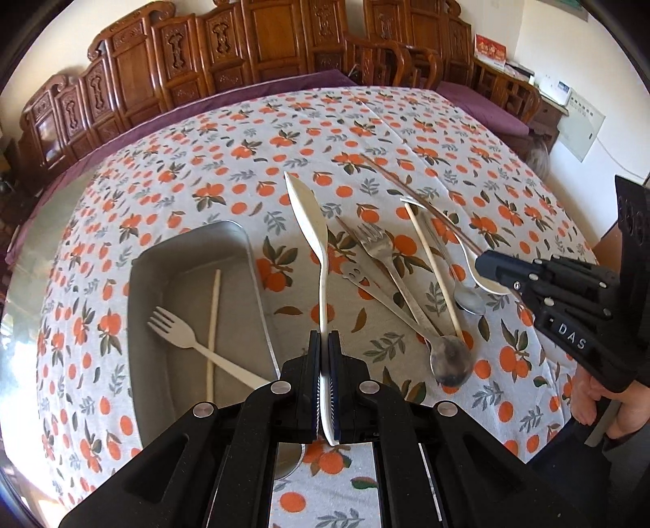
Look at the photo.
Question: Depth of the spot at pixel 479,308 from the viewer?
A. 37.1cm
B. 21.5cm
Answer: B.

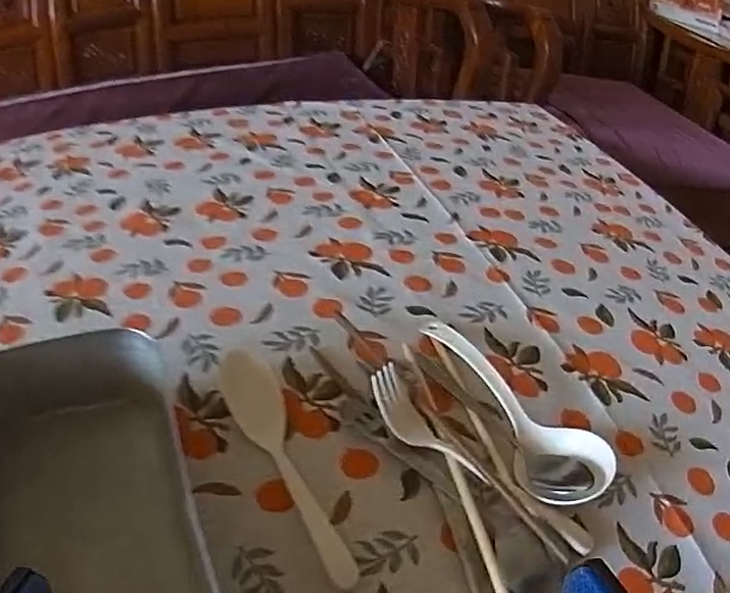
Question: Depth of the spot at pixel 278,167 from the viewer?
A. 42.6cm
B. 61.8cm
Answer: B.

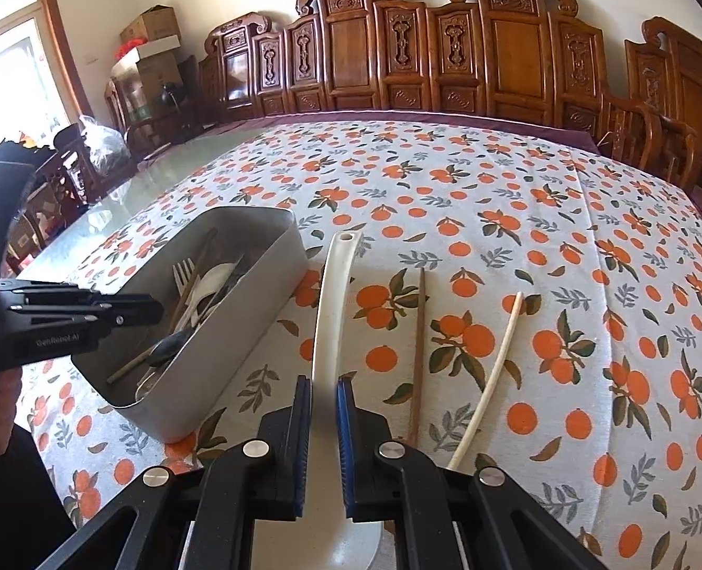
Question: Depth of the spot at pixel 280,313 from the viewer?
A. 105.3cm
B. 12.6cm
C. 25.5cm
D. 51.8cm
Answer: C.

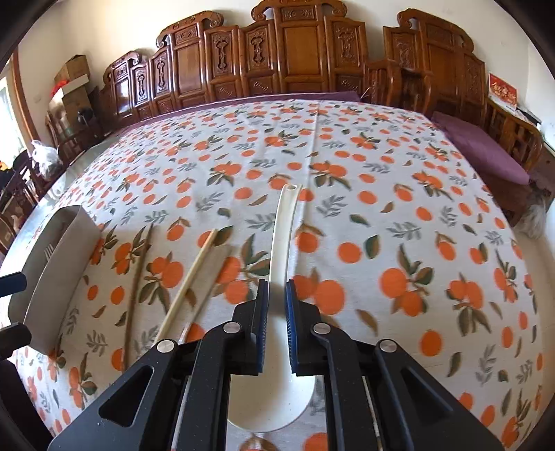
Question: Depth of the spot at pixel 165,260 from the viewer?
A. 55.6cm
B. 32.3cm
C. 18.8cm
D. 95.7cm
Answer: C.

